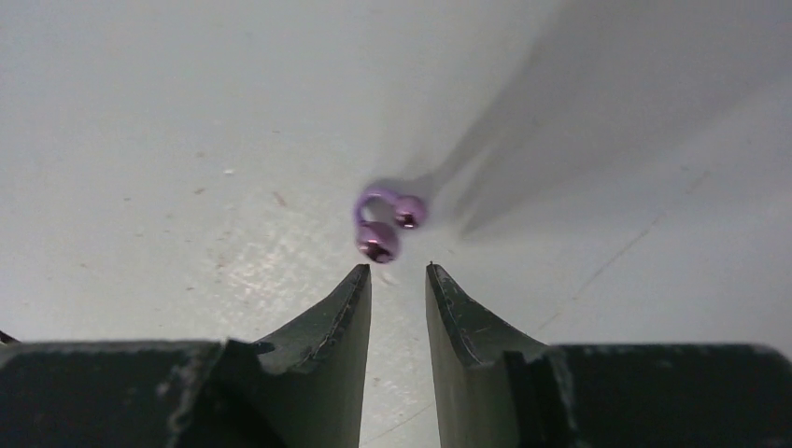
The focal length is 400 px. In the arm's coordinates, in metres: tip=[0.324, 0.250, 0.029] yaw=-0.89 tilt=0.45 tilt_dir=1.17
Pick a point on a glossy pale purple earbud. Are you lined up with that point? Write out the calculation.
Glossy pale purple earbud: pixel (383, 225)
Going straight down, the gripper lands at: (406, 250)
Offset right in the picture ≈ -0.009 m
Offset up in the picture ≈ 0.011 m
Picture right, in the arm's axes = (cos(yaw), sin(yaw)) = (cos(-0.89), sin(-0.89)) = (0.629, -0.777)
Picture up, in the arm's axes = (-sin(yaw), cos(yaw)) = (0.777, 0.629)
Move = offset right · picture right + offset up · picture up = -0.009 · (0.629, -0.777) + 0.011 · (0.777, 0.629) = (0.003, 0.014) m
Target = tip + move = (0.324, 0.250) + (0.003, 0.014) = (0.327, 0.264) m
Distance to move = √(0.003² + 0.014²) = 0.014 m
Lined up (within 0.02 m)? 0.014 < 0.02, so yes
